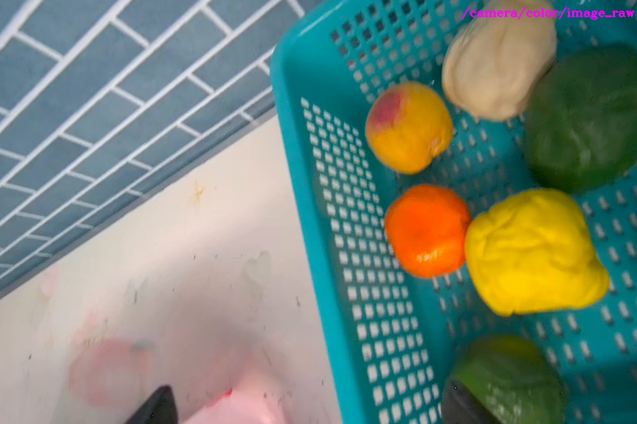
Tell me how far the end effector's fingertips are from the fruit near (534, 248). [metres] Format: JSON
{"result_m": 0.159}
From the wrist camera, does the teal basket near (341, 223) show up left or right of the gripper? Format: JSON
{"result": "right"}
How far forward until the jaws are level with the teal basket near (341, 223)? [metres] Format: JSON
{"result_m": 0.143}
